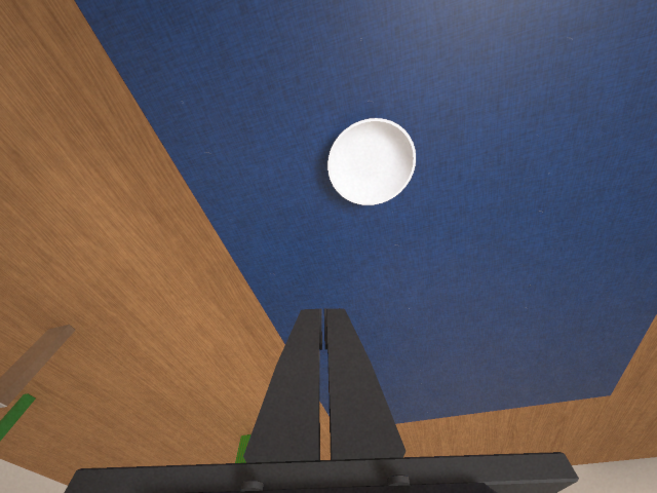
Operator: Please report the distance between the lens and the bowl seen at x=372, y=161. In centimeters, please.
Robot: It's 38.5 cm away.
Operator: Please report the distance between the lens and pixel x=242, y=161. In centimeters, please.
Robot: It's 38.8 cm away.
Operator: Please report the distance between the lens and pixel x=62, y=357. In centimeters, please.
Robot: It's 202.1 cm away.
Operator: Please report the distance between the lens and pixel x=487, y=326. In centimeters, please.
Robot: It's 59.1 cm away.
Operator: Please report the distance between the lens and pixel x=177, y=148. In centimeters, please.
Robot: It's 37.7 cm away.
Operator: Please report the distance between the lens and pixel x=542, y=157. In centimeters, please.
Robot: It's 38.7 cm away.
